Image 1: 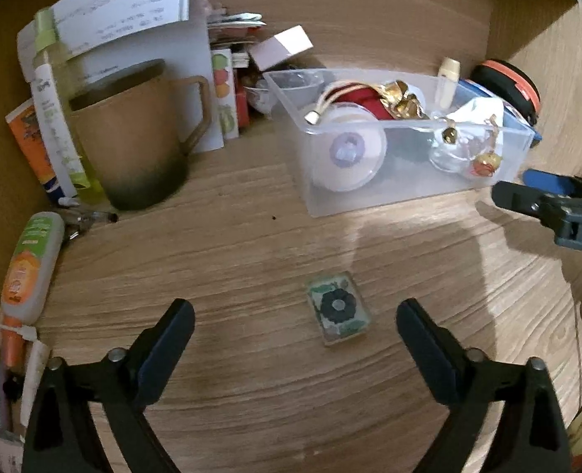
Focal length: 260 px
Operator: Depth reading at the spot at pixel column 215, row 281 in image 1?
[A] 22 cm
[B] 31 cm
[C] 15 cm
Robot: C
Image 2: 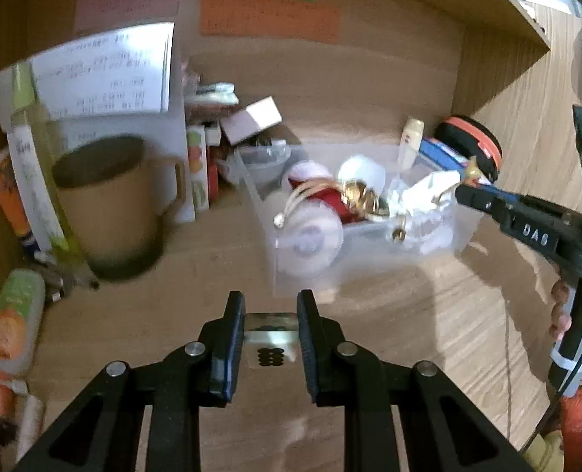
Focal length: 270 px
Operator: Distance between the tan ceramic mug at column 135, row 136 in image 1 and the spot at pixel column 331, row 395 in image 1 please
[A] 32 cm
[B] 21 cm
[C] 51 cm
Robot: B
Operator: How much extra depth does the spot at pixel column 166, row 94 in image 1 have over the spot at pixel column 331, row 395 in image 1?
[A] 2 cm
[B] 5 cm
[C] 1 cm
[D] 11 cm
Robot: B
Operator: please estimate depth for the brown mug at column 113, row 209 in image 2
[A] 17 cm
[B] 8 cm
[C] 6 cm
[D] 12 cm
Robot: A
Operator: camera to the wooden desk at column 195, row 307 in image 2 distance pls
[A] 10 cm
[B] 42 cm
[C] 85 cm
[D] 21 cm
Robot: D
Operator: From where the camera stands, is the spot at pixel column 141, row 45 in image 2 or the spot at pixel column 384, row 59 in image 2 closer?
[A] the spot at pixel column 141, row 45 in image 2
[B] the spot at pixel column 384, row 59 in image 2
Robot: A
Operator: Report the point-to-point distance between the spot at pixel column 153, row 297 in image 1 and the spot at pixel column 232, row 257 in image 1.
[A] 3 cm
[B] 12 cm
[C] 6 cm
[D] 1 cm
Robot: C
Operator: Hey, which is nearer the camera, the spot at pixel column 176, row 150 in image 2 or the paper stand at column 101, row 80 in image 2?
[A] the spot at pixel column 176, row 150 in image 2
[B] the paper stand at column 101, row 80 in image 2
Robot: B
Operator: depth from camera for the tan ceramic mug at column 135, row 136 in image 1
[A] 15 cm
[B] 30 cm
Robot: A
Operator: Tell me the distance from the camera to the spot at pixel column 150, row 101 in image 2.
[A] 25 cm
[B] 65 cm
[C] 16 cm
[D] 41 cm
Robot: C
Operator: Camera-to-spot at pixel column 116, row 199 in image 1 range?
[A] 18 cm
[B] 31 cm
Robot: A
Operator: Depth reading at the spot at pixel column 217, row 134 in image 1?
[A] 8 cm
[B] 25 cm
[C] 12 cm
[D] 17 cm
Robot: B
